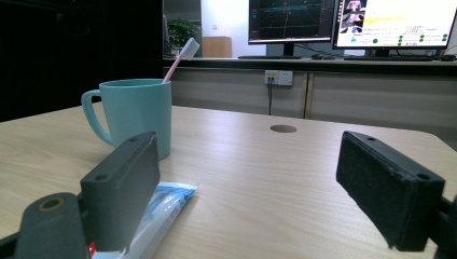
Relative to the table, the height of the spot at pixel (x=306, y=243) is 0 millimeters.
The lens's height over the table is 137 millimeters.
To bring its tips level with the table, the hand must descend 96 millimeters.
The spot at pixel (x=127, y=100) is 85 millimeters above the table.
